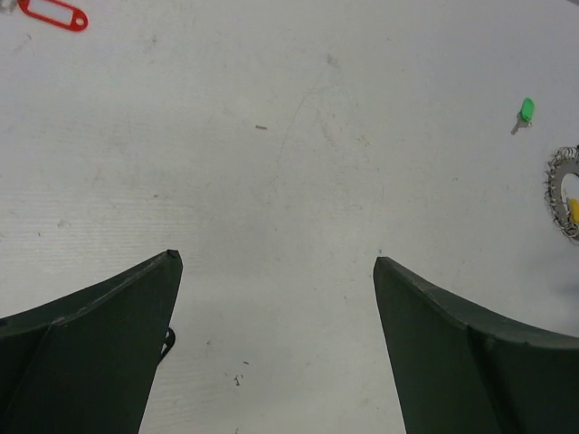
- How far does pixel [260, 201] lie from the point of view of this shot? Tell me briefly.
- About 13.5 in from the camera.
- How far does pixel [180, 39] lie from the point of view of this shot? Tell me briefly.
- About 13.1 in from the camera.
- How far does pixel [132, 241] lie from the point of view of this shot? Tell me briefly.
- About 11.4 in from the camera.
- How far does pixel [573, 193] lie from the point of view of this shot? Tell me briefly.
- About 22.6 in from the camera.
